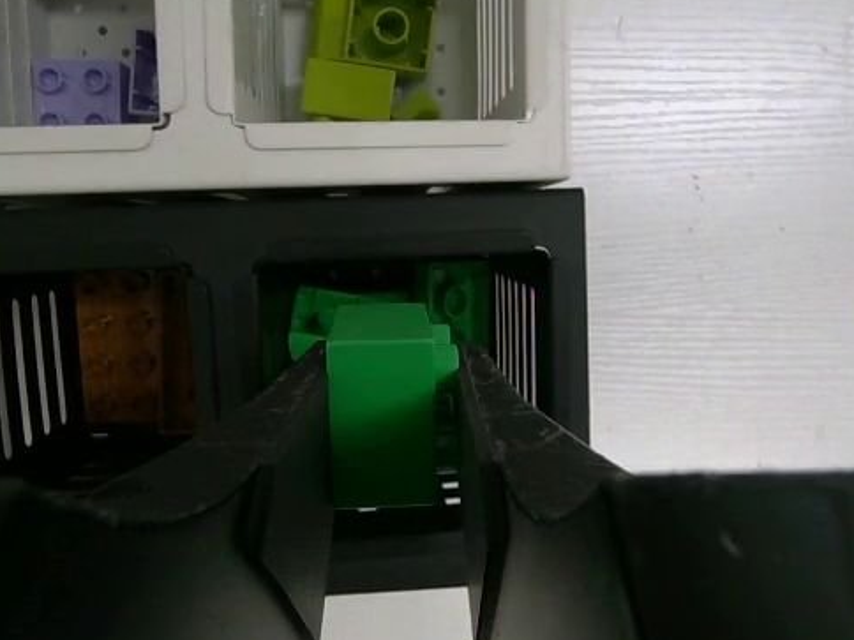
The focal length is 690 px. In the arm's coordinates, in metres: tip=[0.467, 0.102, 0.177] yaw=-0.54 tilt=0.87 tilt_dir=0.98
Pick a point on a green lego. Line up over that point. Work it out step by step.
Green lego: pixel (383, 420)
Where the gripper would land: (396, 354)
Offset right in the picture ~ -0.003 m
Offset up in the picture ~ -0.007 m
Picture right, in the arm's axes = (cos(yaw), sin(yaw)) = (cos(-0.54), sin(-0.54)) = (0.858, -0.514)
Picture up, in the arm's axes = (-sin(yaw), cos(yaw)) = (0.514, 0.858)
Move = offset right * picture right + offset up * picture up = -0.003 * (0.858, -0.514) + (-0.007) * (0.514, 0.858) = (-0.006, -0.004) m
Target = tip + move = (0.467, 0.102) + (-0.006, -0.004) = (0.461, 0.098) m
Distance to move = sqrt((-0.006)**2 + (-0.004)**2) = 0.007 m
Lined up to begin with (within 0.02 m)? 0.007 < 0.02, so yes
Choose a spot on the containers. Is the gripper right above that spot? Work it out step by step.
Containers: pixel (563, 309)
Where the gripper would land: (396, 354)
Offset right in the picture ~ 0.044 m
Offset up in the picture ~ 0.008 m
Picture right, in the arm's axes = (cos(yaw), sin(yaw)) = (cos(-0.54), sin(-0.54)) = (0.858, -0.514)
Picture up, in the arm's axes = (-sin(yaw), cos(yaw)) = (0.514, 0.858)
Move = offset right * picture right + offset up * picture up = 0.044 * (0.858, -0.514) + 0.008 * (0.514, 0.858) = (0.042, -0.016) m
Target = tip + move = (0.467, 0.102) + (0.042, -0.016) = (0.509, 0.086) m
Distance to move = sqrt(0.042**2 + (-0.016)**2) = 0.045 m
Lined up (within 0.02 m)? 0.045 >= 0.02, so no
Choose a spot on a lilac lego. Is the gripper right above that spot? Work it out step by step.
Lilac lego: pixel (82, 89)
Where the gripper would land: (396, 354)
Offset right in the picture ~ -0.113 m
Offset up in the picture ~ 0.085 m
Picture right, in the arm's axes = (cos(yaw), sin(yaw)) = (cos(-0.54), sin(-0.54)) = (0.858, -0.514)
Picture up, in the arm's axes = (-sin(yaw), cos(yaw)) = (0.514, 0.858)
Move = offset right * picture right + offset up * picture up = -0.113 * (0.858, -0.514) + 0.085 * (0.514, 0.858) = (-0.053, 0.131) m
Target = tip + move = (0.467, 0.102) + (-0.053, 0.131) = (0.414, 0.233) m
Distance to move = sqrt((-0.053)**2 + 0.131**2) = 0.141 m
Lined up (within 0.02 m)? 0.141 >= 0.02, so no
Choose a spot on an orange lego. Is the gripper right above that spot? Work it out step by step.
Orange lego: pixel (127, 348)
Where the gripper would land: (396, 354)
Offset right in the picture ~ -0.103 m
Offset up in the picture ~ -0.013 m
Picture right, in the arm's axes = (cos(yaw), sin(yaw)) = (cos(-0.54), sin(-0.54)) = (0.858, -0.514)
Picture up, in the arm's axes = (-sin(yaw), cos(yaw)) = (0.514, 0.858)
Move = offset right * picture right + offset up * picture up = -0.103 * (0.858, -0.514) + (-0.013) * (0.514, 0.858) = (-0.095, 0.042) m
Target = tip + move = (0.467, 0.102) + (-0.095, 0.042) = (0.372, 0.144) m
Distance to move = sqrt((-0.095)**2 + 0.042**2) = 0.104 m
Lined up (within 0.02 m)? 0.104 >= 0.02, so no
